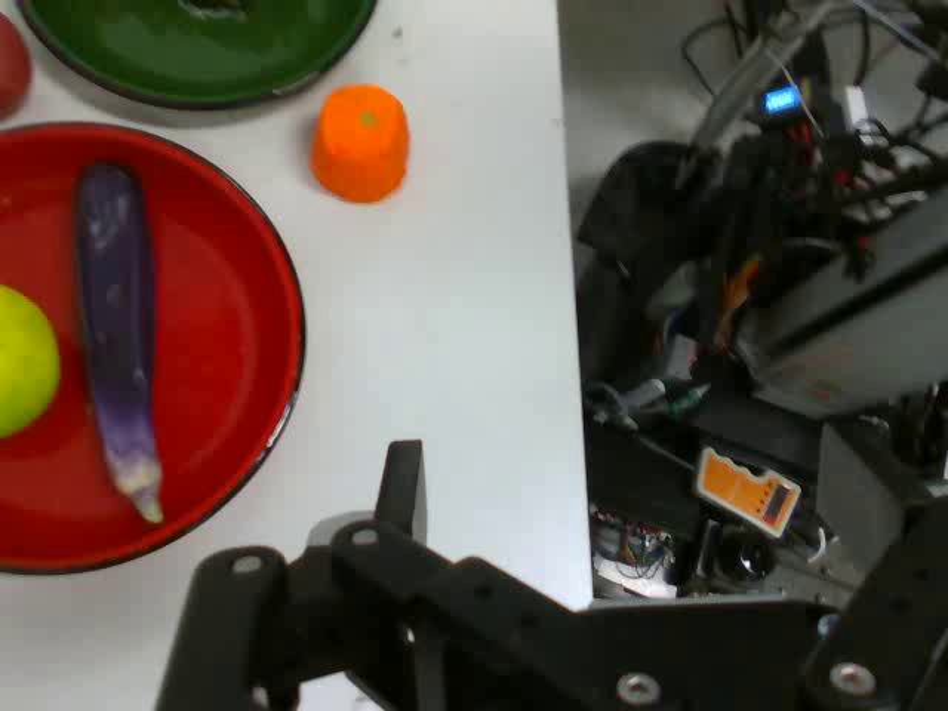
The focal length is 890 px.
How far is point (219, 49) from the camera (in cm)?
54.8
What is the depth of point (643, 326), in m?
0.981
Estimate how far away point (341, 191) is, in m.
0.539
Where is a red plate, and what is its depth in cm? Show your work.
Pixel: (224, 280)
Opposite edges: (152, 137), (152, 551)
Span in pixels = 551 - 137 = 414 px
Actual span: about 22.3 cm
Depth = focal length * actual span / span in pixels = 890 * 22.3 / 414 = 47.9 cm
